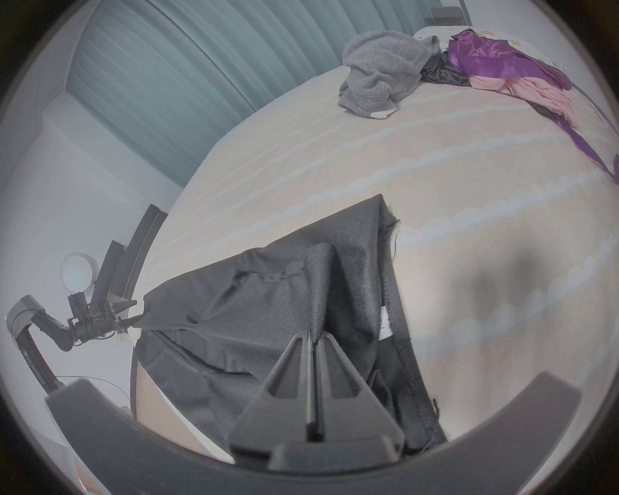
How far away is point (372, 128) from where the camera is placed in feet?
0.652

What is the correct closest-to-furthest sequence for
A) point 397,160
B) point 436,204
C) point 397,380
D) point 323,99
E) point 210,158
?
point 397,380
point 436,204
point 397,160
point 323,99
point 210,158

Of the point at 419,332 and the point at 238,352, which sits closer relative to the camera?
the point at 419,332

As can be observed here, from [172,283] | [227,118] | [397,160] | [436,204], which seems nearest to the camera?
[436,204]

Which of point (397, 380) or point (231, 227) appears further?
point (231, 227)

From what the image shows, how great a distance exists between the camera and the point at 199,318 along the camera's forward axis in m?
0.181

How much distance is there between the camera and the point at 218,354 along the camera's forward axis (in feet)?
0.483

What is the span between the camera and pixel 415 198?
12.7 centimetres

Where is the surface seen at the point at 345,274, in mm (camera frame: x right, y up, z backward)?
(24, -18, -111)

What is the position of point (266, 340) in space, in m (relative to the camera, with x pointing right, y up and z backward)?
(-0.032, -0.068, -0.112)

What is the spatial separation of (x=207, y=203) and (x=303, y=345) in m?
0.458

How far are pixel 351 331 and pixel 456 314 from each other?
6.9 centimetres

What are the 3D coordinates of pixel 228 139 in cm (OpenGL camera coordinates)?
(-49.7, 65.8, -85.2)

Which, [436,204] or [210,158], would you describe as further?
[210,158]

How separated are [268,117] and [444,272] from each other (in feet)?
2.553

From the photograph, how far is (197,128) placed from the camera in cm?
125.3

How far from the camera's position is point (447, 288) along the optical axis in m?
0.089

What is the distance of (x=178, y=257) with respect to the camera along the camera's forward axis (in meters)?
0.355

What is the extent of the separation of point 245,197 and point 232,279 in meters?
0.172

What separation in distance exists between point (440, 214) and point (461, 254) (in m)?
0.037

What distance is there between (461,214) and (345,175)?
12.4cm

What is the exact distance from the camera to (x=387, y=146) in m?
0.170

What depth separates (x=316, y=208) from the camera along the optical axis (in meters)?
0.179
